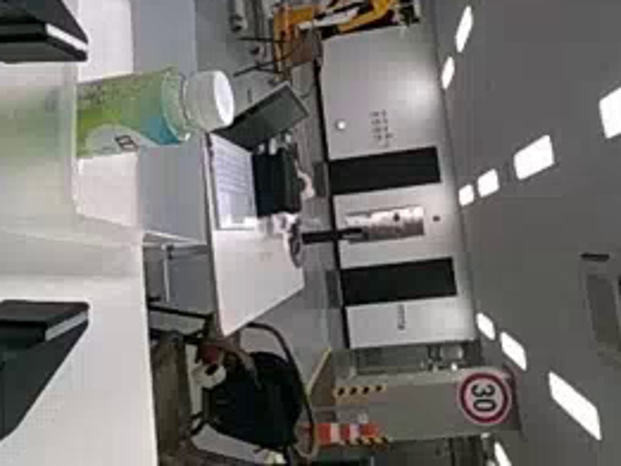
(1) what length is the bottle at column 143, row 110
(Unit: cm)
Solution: I make the bottle at column 143, row 110 about 11.0 cm.
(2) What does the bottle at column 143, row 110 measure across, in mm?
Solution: Around 50 mm, I'd say.
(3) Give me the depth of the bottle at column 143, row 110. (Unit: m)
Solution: Depth: 0.356 m.
